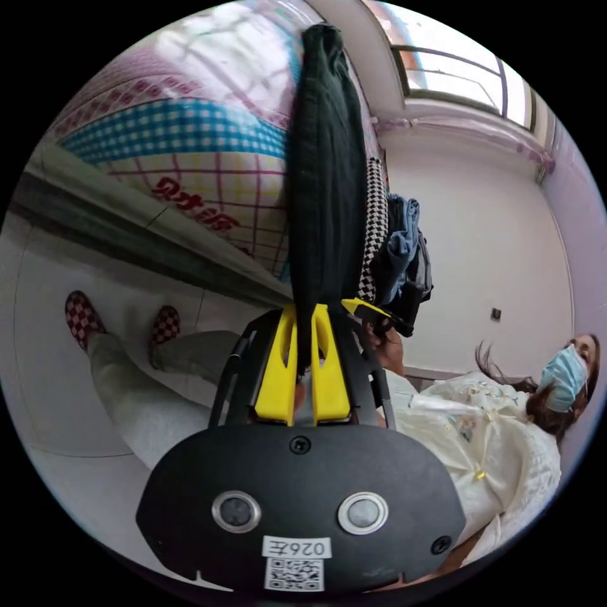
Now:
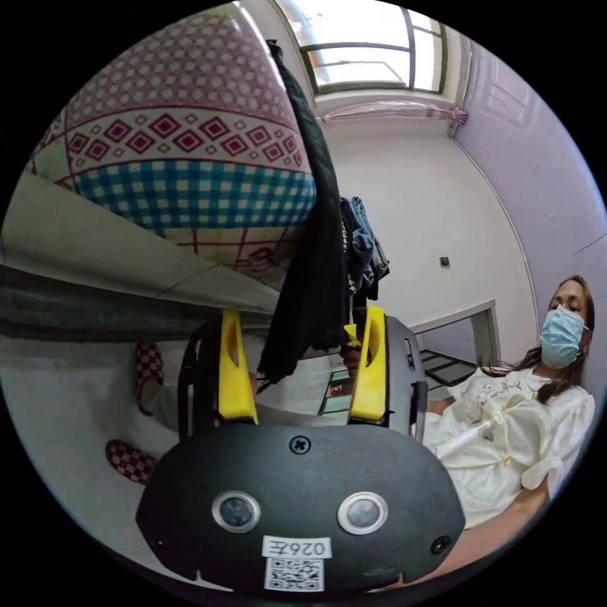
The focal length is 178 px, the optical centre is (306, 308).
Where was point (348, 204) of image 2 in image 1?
[402, 204]
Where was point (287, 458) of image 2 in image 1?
on the gripper
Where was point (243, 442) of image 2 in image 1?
on the gripper
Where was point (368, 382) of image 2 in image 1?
moved
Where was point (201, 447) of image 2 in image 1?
on the gripper
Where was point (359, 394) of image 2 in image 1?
moved
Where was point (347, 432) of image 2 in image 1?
on the gripper
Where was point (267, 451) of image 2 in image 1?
on the gripper
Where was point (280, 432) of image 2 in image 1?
on the gripper
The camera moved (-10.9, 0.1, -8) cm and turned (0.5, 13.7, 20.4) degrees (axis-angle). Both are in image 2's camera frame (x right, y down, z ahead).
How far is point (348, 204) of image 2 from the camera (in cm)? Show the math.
Same point in image 1: (402, 204)
Lens distortion: too large to triangulate
Estimated depth ≈ 63.2 cm
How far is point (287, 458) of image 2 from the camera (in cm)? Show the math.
Same point in image 1: it moves with the camera, so can't triangulate
Estimated depth ≈ 4.2 cm
